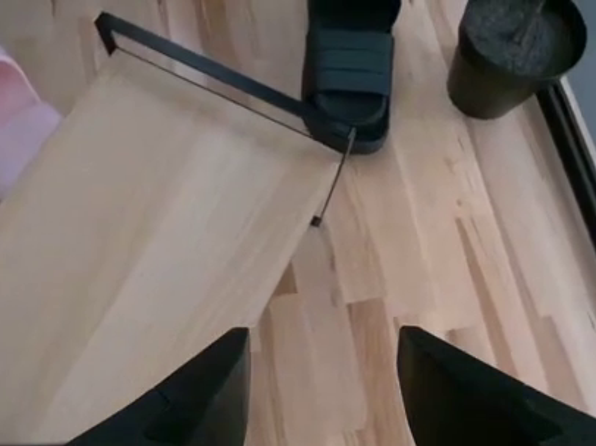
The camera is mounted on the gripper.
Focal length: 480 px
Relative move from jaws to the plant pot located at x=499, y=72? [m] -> You'd move 0.191 m right, 0.069 m up and 0.387 m forward.
